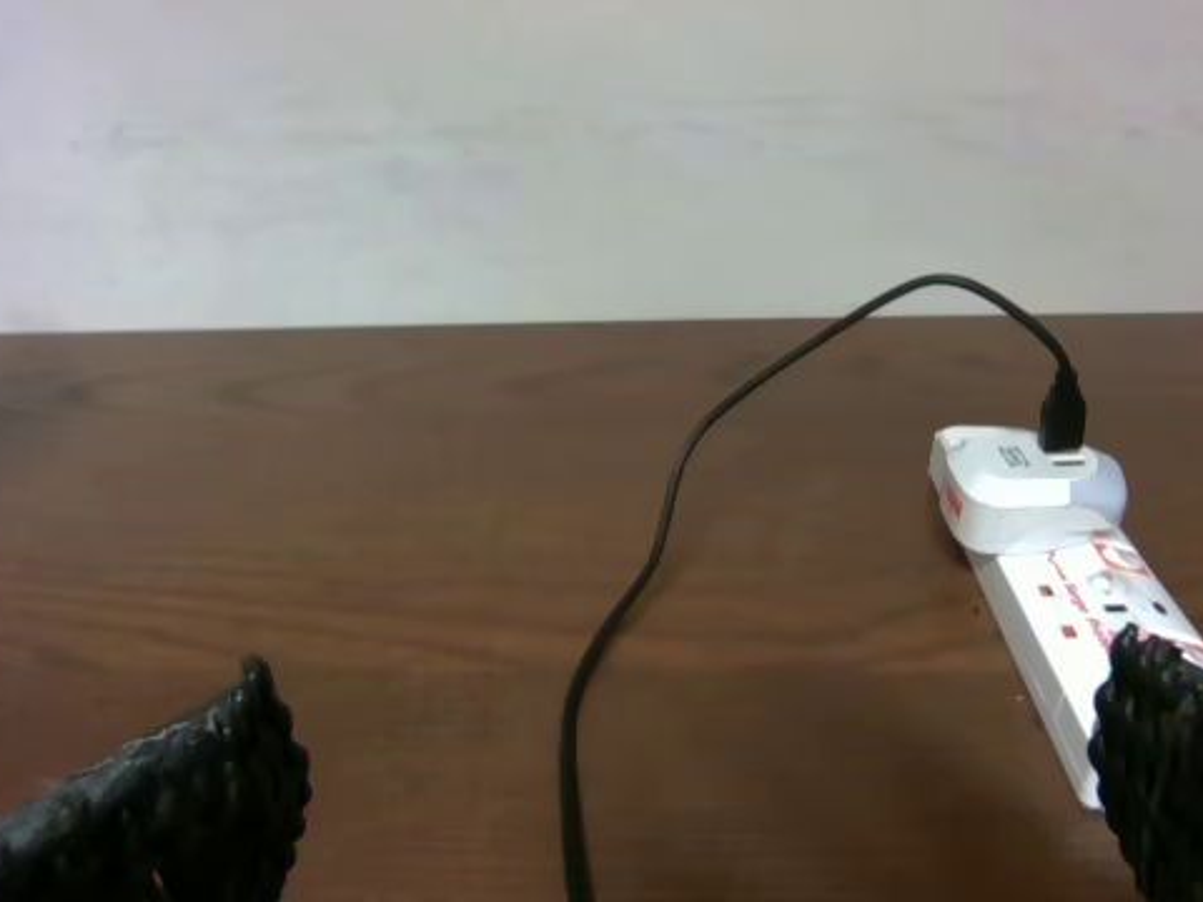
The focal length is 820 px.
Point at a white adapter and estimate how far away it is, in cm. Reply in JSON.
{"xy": [1031, 502], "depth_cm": 32.3}
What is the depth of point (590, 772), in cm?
28.3
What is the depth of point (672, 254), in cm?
59.4
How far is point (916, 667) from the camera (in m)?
0.318
